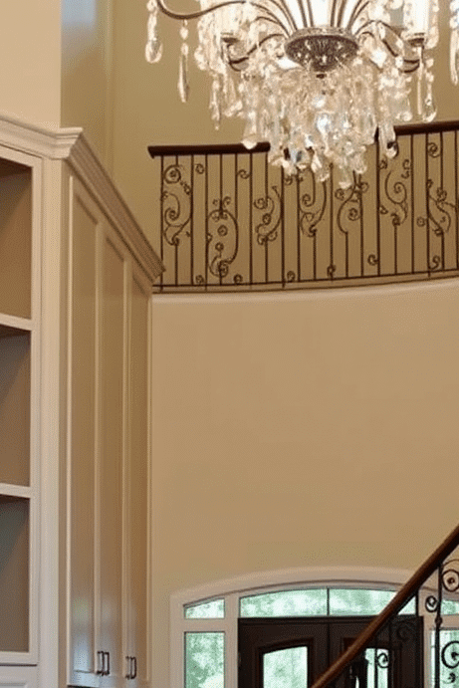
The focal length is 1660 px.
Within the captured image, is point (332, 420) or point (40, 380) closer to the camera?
point (40, 380)

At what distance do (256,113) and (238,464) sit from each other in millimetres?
4215

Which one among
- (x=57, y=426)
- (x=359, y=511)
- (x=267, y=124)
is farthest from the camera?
(x=359, y=511)

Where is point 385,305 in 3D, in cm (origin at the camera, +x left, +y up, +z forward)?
(-102, 25, 1083)

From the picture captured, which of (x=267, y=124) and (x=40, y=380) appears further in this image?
(x=40, y=380)

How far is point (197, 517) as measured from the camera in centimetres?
1089

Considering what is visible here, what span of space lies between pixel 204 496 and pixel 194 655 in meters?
1.04

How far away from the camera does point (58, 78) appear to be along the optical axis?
8.87m

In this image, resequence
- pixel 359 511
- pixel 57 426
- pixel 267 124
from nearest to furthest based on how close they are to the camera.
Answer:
1. pixel 267 124
2. pixel 57 426
3. pixel 359 511

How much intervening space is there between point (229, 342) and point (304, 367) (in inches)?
21.0

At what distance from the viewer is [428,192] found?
1158 centimetres

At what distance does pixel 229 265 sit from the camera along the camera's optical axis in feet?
39.6

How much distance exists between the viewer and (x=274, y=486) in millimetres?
10814

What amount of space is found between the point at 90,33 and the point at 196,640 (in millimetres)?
3911

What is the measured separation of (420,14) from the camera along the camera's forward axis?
23.3ft

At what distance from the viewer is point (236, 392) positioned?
431 inches

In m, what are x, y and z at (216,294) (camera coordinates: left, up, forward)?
(0.08, 0.33, 11.09)

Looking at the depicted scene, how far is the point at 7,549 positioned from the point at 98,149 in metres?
3.50

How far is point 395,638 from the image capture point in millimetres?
10610

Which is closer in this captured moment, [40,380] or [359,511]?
[40,380]

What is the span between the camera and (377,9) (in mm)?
6902

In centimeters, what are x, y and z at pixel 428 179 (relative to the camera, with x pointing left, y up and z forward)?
(-137, 113, 1145)

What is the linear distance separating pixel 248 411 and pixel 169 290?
98 cm
